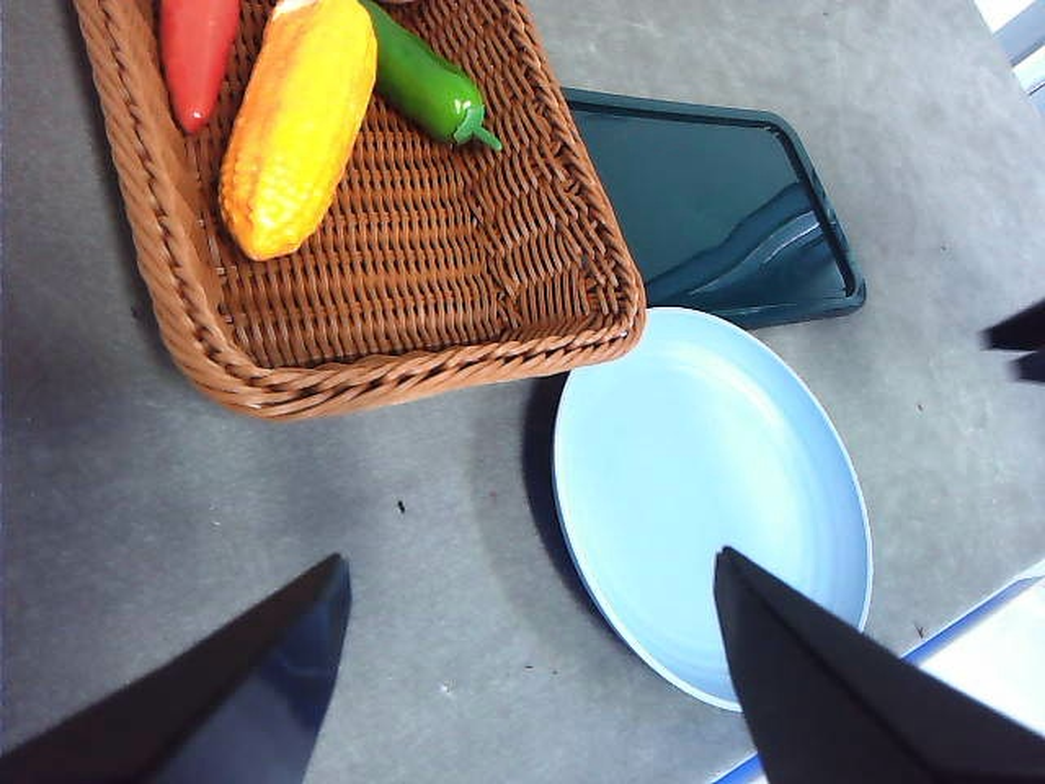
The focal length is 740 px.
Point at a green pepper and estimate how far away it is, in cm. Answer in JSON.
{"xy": [426, 84], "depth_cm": 34.9}
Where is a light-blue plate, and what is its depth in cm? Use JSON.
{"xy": [711, 492], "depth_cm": 39.7}
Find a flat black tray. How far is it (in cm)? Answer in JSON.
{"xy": [719, 196], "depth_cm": 49.9}
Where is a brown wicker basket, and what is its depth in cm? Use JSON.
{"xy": [426, 278], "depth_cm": 34.6}
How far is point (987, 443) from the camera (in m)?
0.555
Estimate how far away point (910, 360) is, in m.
0.546
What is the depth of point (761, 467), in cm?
42.6
